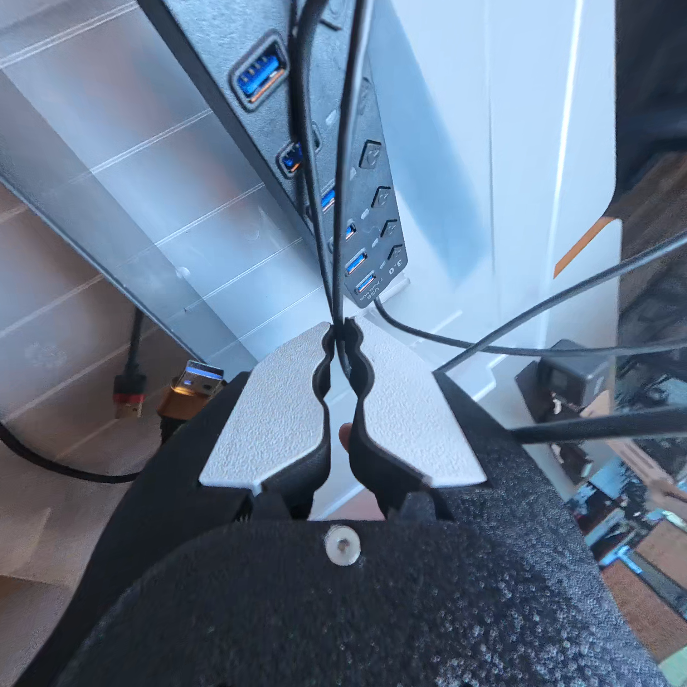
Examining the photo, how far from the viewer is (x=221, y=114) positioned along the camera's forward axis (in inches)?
3.15

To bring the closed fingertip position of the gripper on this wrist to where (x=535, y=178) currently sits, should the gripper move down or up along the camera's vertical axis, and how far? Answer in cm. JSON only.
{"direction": "up", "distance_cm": 12.7}

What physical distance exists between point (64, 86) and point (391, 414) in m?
0.168

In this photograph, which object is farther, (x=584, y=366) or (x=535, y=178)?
(x=584, y=366)

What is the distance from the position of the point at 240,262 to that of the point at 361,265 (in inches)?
2.78

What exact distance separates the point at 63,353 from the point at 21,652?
11.34 inches

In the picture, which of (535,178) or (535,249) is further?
(535,249)

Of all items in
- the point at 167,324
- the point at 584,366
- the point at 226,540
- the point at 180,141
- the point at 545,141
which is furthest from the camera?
the point at 584,366

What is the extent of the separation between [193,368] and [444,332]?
23.6 cm

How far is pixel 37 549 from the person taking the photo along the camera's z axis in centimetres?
15.2

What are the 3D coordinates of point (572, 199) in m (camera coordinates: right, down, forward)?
(0.213, -0.134, 0.268)

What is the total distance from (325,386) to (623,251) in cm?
254.9

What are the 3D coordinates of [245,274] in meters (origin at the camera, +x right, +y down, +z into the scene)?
(-0.058, -0.041, 0.171)

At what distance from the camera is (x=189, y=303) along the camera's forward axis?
153mm

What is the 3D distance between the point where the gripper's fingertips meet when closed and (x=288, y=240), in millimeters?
68

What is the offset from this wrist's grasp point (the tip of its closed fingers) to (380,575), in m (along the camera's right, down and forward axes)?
(0.006, 0.045, -0.098)

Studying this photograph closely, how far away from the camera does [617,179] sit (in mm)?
1437

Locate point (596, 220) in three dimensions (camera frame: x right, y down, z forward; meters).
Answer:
(0.269, -0.130, 0.307)

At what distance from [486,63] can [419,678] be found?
26.3 cm

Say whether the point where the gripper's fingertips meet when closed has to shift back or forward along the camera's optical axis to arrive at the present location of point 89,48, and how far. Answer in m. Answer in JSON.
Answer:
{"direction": "back", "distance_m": 0.037}

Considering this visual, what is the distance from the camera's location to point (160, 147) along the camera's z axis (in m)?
0.128

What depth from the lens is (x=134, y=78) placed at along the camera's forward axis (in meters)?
0.115

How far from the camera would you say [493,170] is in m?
0.213

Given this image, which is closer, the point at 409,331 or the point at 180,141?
the point at 180,141

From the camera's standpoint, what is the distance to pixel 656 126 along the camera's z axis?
0.263 m

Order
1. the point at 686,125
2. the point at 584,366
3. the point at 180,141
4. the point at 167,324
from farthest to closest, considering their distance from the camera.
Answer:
the point at 584,366, the point at 686,125, the point at 180,141, the point at 167,324

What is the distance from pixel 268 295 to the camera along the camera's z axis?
0.601 feet
